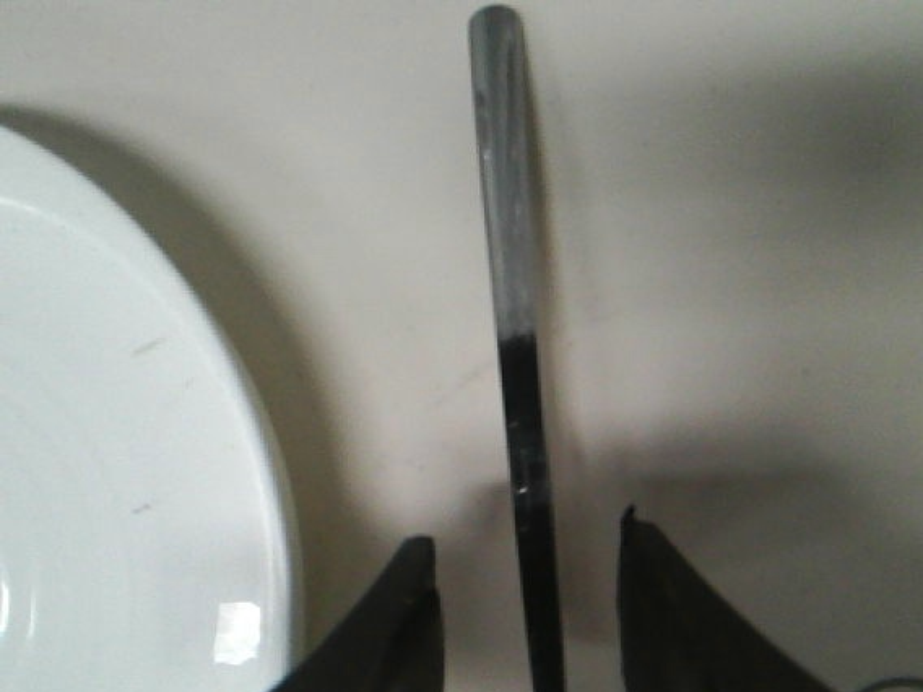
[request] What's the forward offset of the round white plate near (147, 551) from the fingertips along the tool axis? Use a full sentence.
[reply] Only counting the approach direction, the round white plate near (147, 551) is forward of the fingertip plane by 29 millimetres.
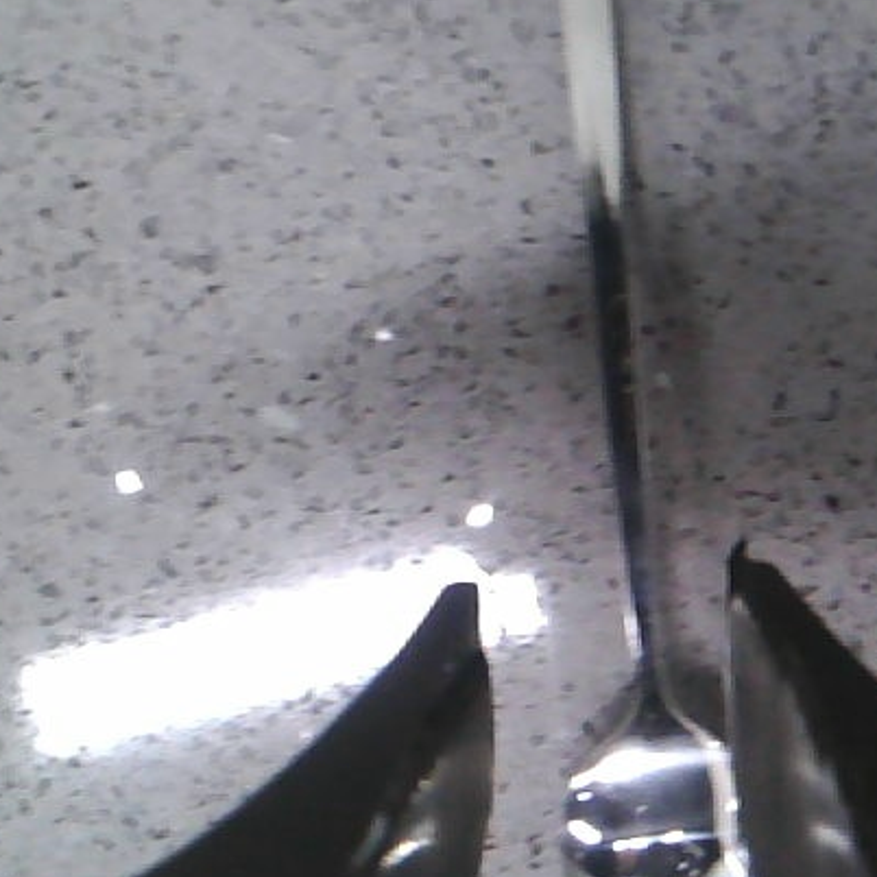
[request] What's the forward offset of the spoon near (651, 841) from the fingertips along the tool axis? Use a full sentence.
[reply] Only counting the approach direction, the spoon near (651, 841) is forward of the fingertip plane by 53 millimetres.
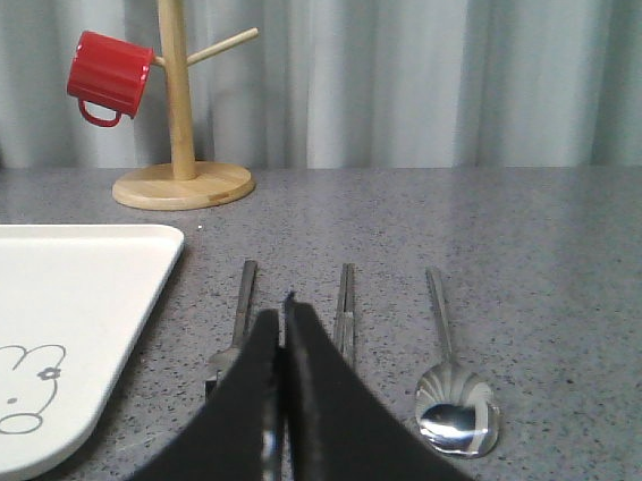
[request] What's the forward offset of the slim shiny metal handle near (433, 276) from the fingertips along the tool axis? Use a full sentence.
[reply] Only counting the approach direction, the slim shiny metal handle near (433, 276) is forward of the fingertip plane by 253 millimetres.
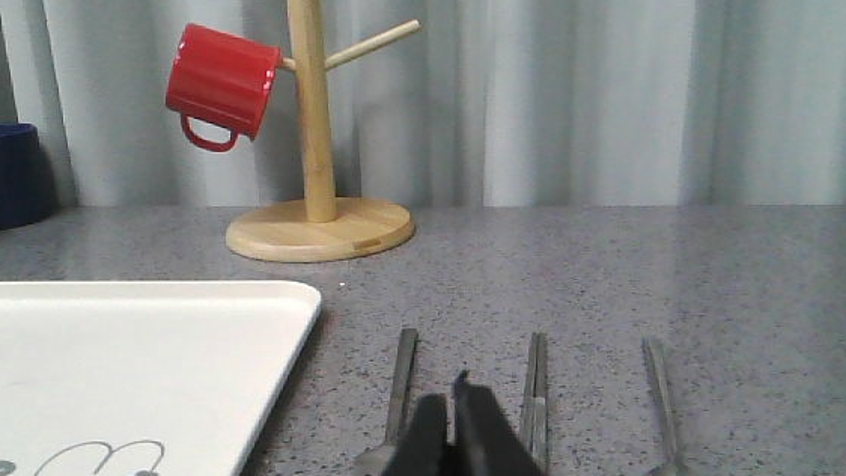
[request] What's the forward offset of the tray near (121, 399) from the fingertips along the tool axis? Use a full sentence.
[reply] Only counting the approach direction, the tray near (121, 399) is forward of the fingertip plane by 207 millimetres.
